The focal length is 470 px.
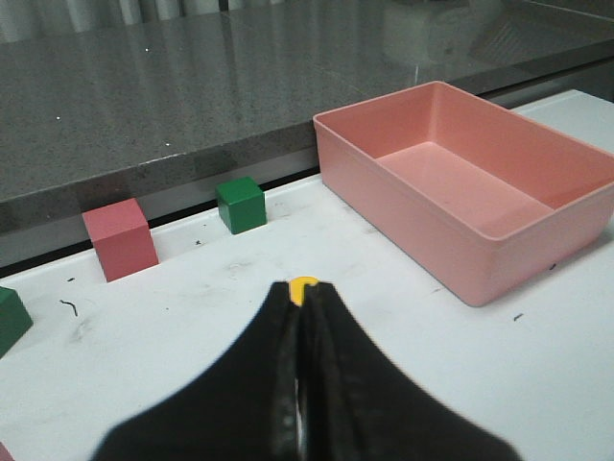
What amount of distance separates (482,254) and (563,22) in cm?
81.7

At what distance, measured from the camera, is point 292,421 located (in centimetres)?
6.7

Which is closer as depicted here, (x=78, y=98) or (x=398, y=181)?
(x=398, y=181)

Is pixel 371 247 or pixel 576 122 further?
pixel 576 122

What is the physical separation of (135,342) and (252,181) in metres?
0.238

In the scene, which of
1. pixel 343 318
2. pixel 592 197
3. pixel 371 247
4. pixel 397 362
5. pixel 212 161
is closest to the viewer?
pixel 343 318

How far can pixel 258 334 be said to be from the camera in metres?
0.093

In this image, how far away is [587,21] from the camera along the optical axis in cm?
102.4

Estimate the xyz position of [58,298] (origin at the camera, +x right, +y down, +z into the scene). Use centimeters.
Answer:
(-26.9, 9.6, 51.2)

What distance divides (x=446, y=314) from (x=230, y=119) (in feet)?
1.247

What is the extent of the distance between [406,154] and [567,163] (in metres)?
0.233

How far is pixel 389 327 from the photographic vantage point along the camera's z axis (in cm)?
46.8

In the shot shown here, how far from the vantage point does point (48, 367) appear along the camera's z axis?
17.41 inches

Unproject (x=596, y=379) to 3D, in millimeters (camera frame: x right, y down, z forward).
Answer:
(253, 149, 415)

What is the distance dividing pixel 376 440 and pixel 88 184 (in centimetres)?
54.5

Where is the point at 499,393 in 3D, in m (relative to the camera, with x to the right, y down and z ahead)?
(0.164, 0.158, 0.407)

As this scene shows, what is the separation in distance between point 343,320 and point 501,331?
41.5 centimetres

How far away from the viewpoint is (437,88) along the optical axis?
0.730 m

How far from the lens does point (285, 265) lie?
0.546m

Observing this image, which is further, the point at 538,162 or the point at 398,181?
the point at 538,162

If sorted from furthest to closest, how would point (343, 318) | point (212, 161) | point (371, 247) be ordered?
point (212, 161), point (371, 247), point (343, 318)

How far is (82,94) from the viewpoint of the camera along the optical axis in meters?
0.728

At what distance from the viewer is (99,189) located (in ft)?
1.789
